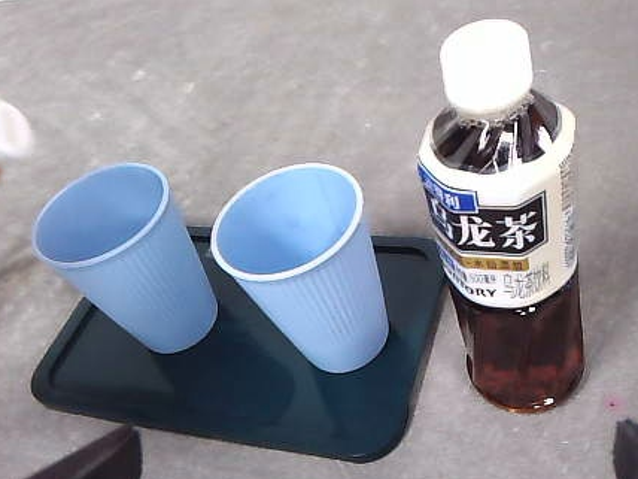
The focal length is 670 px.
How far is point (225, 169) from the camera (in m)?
0.569
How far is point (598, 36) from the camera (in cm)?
55.7
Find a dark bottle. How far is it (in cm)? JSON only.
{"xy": [495, 151], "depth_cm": 24.1}
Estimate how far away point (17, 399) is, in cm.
46.1
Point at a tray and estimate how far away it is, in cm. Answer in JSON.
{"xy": [243, 388], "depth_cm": 41.8}
